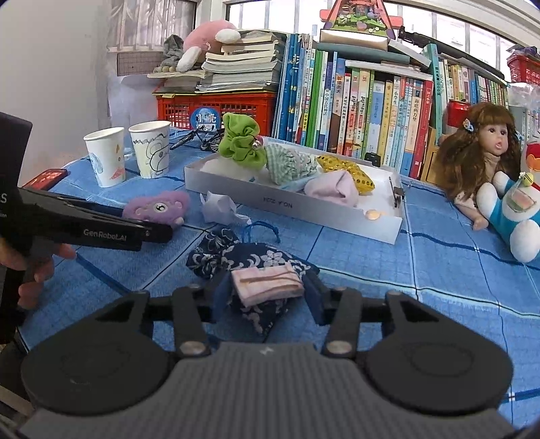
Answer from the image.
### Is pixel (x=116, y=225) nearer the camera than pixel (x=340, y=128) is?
Yep

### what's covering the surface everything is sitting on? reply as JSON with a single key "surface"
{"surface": "striped cloth"}

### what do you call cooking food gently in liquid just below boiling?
simmering

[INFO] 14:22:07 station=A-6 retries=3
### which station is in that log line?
A-6

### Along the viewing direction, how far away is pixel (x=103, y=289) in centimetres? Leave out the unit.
17.9

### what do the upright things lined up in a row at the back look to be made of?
paper and card

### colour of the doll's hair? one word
brown

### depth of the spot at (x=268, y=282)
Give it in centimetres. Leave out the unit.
14.0

